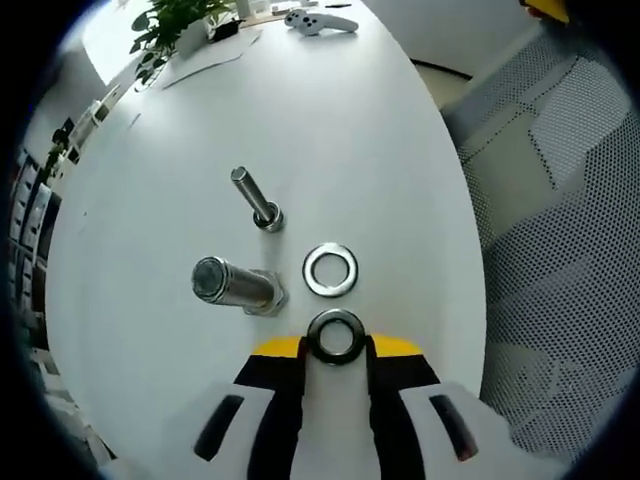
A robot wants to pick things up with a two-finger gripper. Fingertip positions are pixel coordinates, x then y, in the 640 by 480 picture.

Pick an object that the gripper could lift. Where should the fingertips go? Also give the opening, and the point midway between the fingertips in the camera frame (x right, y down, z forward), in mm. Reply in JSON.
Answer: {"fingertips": [[229, 337], [254, 238]], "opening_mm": 54, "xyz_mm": [-48, 23, 99]}

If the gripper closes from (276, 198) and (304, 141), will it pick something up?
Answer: No

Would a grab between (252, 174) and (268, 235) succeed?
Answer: Yes

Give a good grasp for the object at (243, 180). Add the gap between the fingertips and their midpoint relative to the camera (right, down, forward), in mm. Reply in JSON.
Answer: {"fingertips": [[224, 221], [294, 183]], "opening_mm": 50, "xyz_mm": [-45, -24, 120]}

